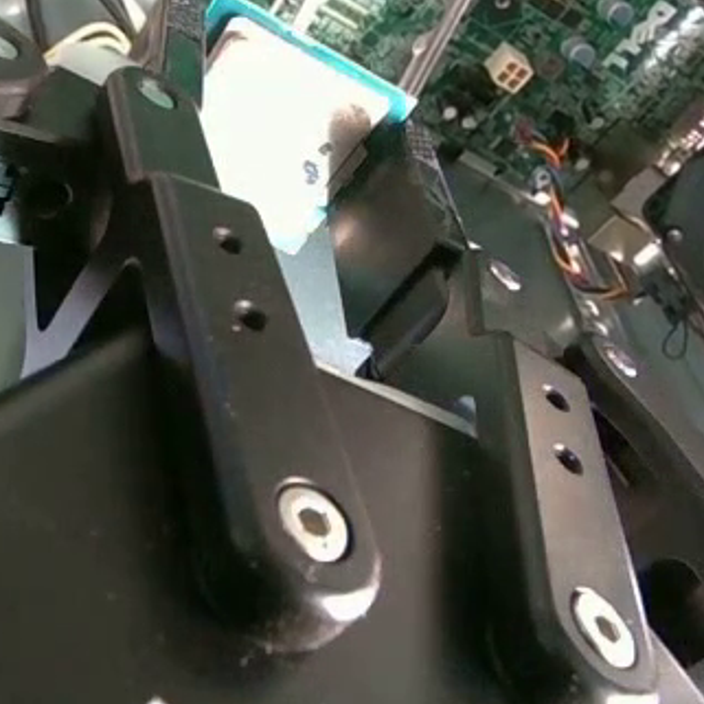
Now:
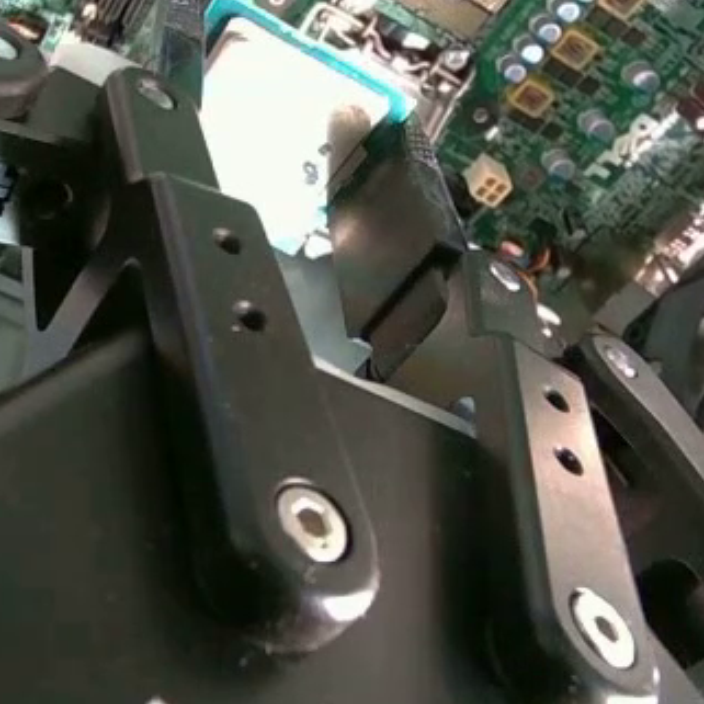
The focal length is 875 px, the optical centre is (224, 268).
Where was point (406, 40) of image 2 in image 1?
out of view
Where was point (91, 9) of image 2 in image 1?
out of view
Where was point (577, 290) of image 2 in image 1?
[595, 184]
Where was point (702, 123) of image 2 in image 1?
out of view
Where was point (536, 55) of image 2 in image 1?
out of view
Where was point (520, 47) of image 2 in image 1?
out of view
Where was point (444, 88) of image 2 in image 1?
out of view
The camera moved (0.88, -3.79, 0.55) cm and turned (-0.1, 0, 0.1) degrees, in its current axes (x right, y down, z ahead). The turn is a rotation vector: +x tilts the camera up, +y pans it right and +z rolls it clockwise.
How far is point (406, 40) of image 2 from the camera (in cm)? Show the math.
Match in image 1: out of view, so can't triangulate
Estimated depth ≈ 25.5 cm
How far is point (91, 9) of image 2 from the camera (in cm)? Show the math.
Match in image 1: out of view, so can't triangulate
Estimated depth ≈ 24.9 cm
